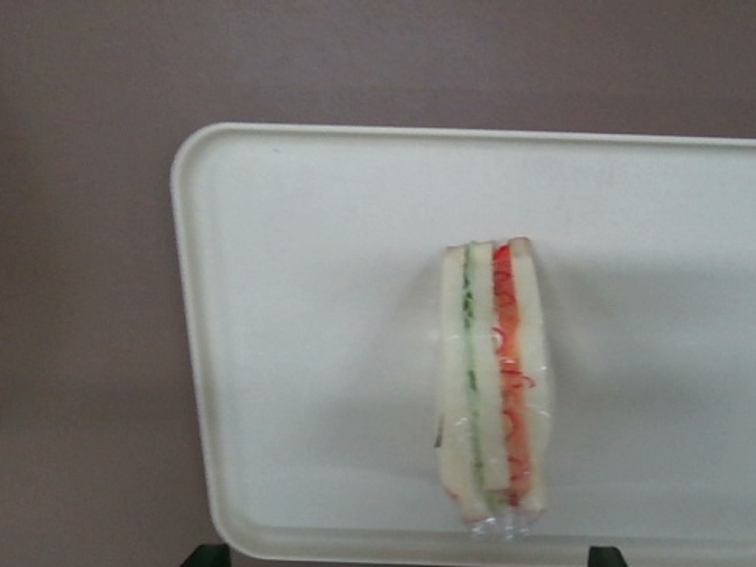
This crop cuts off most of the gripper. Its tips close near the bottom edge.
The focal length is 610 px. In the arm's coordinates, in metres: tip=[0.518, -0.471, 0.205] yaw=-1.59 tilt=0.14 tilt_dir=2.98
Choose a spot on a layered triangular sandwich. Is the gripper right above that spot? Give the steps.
Layered triangular sandwich: pixel (496, 388)
Where the gripper would land: (439, 374)
Offset right in the picture ≈ 0.029 m
Offset up in the picture ≈ -0.003 m
Picture right, in the arm's axes = (cos(yaw), sin(yaw)) = (cos(-1.59), sin(-1.59)) = (-0.019, -1.000)
Picture up, in the arm's axes = (-sin(yaw), cos(yaw)) = (1.000, -0.019)
Move = offset right · picture right + offset up · picture up = 0.029 · (-0.019, -1.000) + (-0.003) · (1.000, -0.019) = (-0.004, -0.029) m
New position = tip + move = (0.518, -0.471) + (-0.004, -0.029) = (0.514, -0.500) m
Distance to move = √((-0.004)² + (-0.029)²) = 0.029 m
Lined up (within 0.02 m)? 0.029 ≥ 0.02, so no
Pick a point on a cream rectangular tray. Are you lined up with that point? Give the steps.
Cream rectangular tray: pixel (301, 290)
Where the gripper would land: (439, 374)
Offset right in the picture ≈ -0.080 m
Offset up in the picture ≈ 0.034 m
Picture right, in the arm's axes = (cos(yaw), sin(yaw)) = (cos(-1.59), sin(-1.59)) = (-0.019, -1.000)
Picture up, in the arm's axes = (-sin(yaw), cos(yaw)) = (1.000, -0.019)
Move = offset right · picture right + offset up · picture up = -0.080 · (-0.019, -1.000) + 0.034 · (1.000, -0.019) = (0.036, 0.079) m
New position = tip + move = (0.518, -0.471) + (0.036, 0.079) = (0.554, -0.392) m
Distance to move = √(0.036² + 0.079²) = 0.087 m
Lined up (within 0.02 m)? 0.087 ≥ 0.02, so no
